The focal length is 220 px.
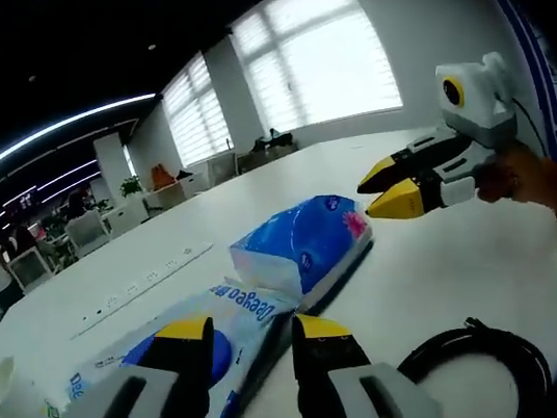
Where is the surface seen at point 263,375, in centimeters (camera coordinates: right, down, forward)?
(-0.8, 11.8, 12.3)

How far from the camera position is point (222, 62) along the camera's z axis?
2839mm

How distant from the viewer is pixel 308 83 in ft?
7.421

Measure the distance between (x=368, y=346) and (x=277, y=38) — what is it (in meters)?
3.018

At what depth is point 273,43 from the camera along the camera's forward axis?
222.3cm

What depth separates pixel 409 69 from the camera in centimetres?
144.5

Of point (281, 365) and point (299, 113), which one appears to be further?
point (299, 113)

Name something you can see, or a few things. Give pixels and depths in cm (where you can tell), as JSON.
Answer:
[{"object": "curved light strip", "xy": [44, 132]}, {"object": "flat pack", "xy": [252, 314], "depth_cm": 16.2}]

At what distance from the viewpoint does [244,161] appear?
119.34 inches

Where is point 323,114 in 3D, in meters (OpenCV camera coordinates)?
(0.536, -1.080, 2.341)

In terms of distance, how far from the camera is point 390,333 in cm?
12.8

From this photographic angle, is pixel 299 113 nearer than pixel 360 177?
No

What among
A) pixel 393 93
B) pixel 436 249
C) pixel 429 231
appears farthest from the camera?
pixel 393 93

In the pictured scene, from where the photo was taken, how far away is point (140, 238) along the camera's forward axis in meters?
0.577

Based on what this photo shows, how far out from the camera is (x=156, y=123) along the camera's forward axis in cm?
456.0

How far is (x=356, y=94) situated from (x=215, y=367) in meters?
2.422

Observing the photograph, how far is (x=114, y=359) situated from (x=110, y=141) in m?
6.039

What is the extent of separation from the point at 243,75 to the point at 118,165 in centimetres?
393.1
